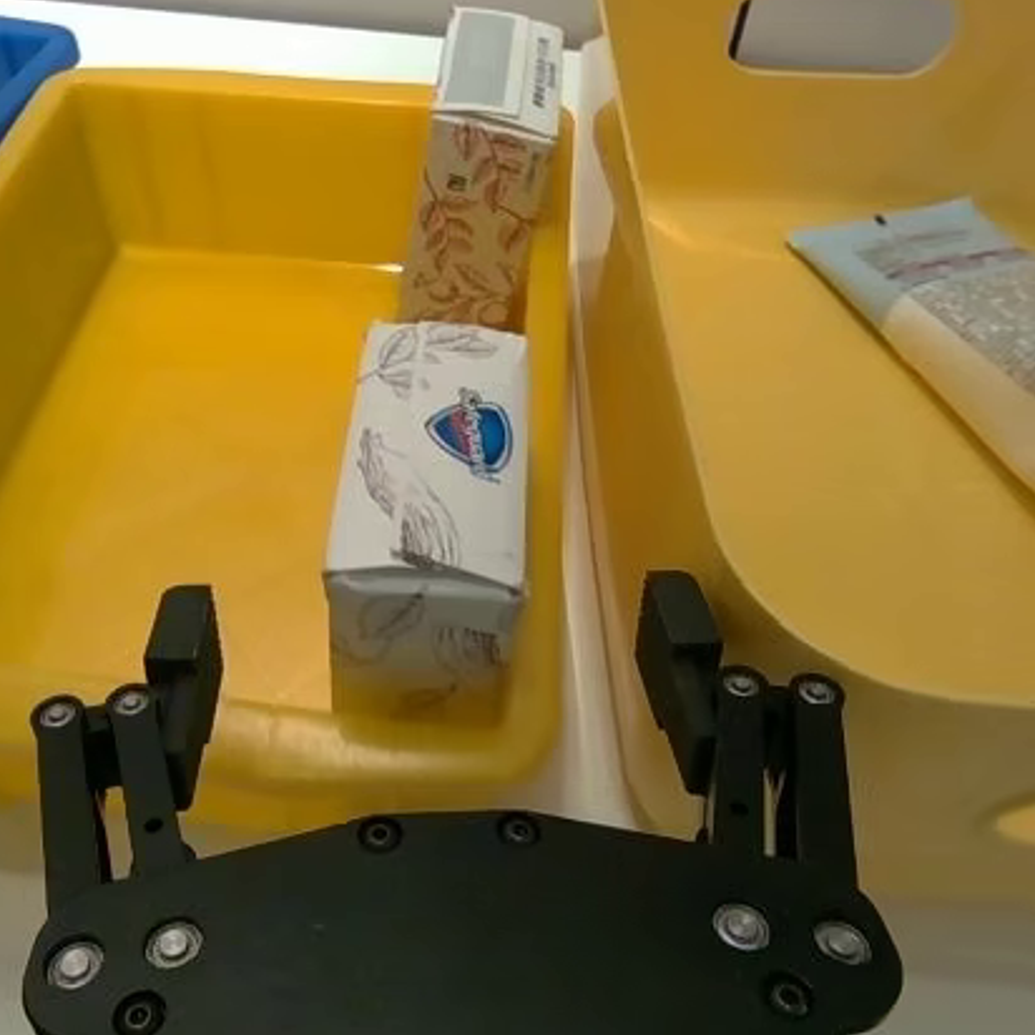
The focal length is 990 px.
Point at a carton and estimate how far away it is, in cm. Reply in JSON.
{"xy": [496, 111], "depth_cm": 26.0}
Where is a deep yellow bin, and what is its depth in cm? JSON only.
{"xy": [89, 415], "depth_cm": 32.4}
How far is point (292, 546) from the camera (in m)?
0.292
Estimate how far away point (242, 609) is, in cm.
28.0
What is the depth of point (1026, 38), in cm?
34.3
